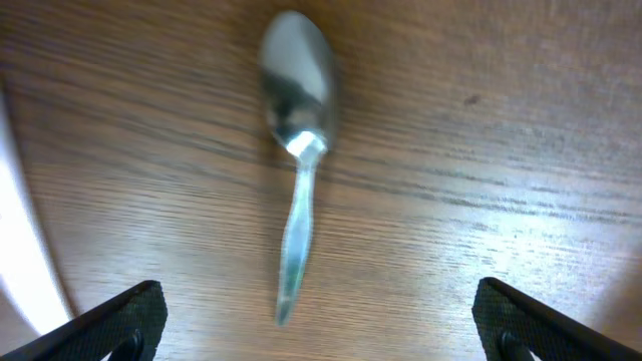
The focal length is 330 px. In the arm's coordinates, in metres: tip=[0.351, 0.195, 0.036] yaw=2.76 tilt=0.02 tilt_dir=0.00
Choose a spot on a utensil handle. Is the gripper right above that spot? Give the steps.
Utensil handle: pixel (297, 236)
Spot straight below the gripper: (321, 217)
Gap right in the image ≈ -0.010 m
Gap up in the image ≈ -0.009 m
Image right, in the arm's axes = (cos(yaw), sin(yaw)) = (cos(2.76), sin(2.76)) = (-0.928, 0.372)
Image up, in the arm's axes = (-sin(yaw), cos(yaw)) = (-0.372, -0.928)
Move = gap right × image right + gap up × image up = -0.010 × (-0.928, 0.372) + (-0.009) × (-0.372, -0.928) = (0.013, 0.005) m
New position = tip + move = (0.351, 0.195) + (0.013, 0.005) = (0.364, 0.200) m
Distance to move = √(0.013² + 0.005²) = 0.014 m
Lined up (within 0.02 m)? 0.014 < 0.02, so yes
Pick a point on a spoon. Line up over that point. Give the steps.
Spoon: pixel (297, 63)
Spot straight below the gripper: (321, 217)
Gap right in the image ≈ -0.008 m
Gap up in the image ≈ 0.060 m
Image right, in the arm's axes = (cos(yaw), sin(yaw)) = (cos(2.76), sin(2.76)) = (-0.928, 0.372)
Image up, in the arm's axes = (-sin(yaw), cos(yaw)) = (-0.372, -0.928)
Move = gap right × image right + gap up × image up = -0.008 × (-0.928, 0.372) + 0.060 × (-0.372, -0.928) = (-0.015, -0.059) m
New position = tip + move = (0.351, 0.195) + (-0.015, -0.059) = (0.336, 0.136) m
Distance to move = √((-0.015)² + (-0.059)²) = 0.061 m
Lined up to begin with (within 0.02 m)? 0.061 ≥ 0.02, so no
